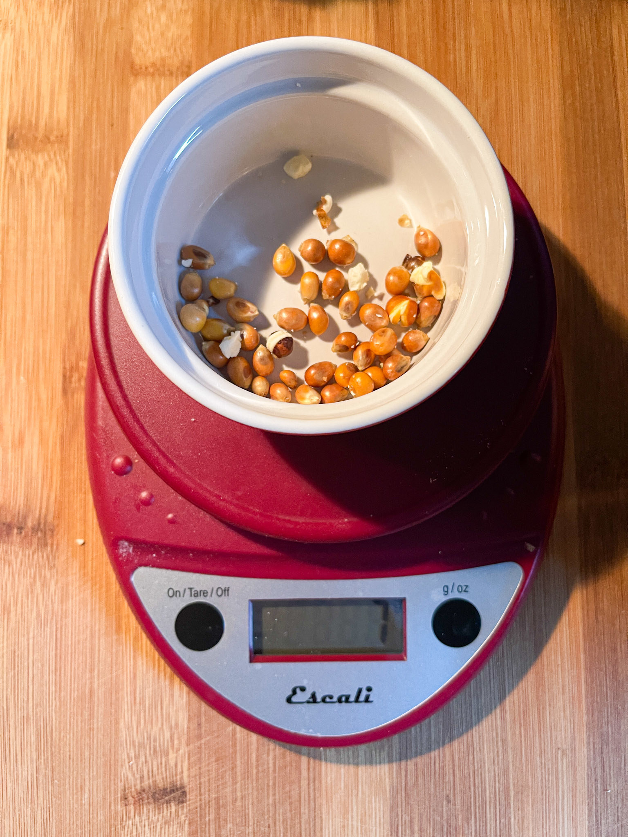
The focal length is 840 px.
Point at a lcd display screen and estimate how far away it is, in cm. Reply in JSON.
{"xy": [327, 627], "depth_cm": 25.2}
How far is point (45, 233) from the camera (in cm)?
27.4
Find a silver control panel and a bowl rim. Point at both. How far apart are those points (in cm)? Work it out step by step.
Silver control panel: pixel (336, 649), depth ≈ 25.3 cm
Bowl rim: pixel (242, 408), depth ≈ 19.6 cm
Gap in the image plane ≈ 7.6 cm
Depth gap = 25.3 - 19.6 = 5.7 cm
Distance = sqrt(gap in the image plane^2 + depth gap^2) = sqrt(7.6^2 + 5.7^2) = 9.5 cm
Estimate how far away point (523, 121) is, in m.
0.28
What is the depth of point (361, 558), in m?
0.25
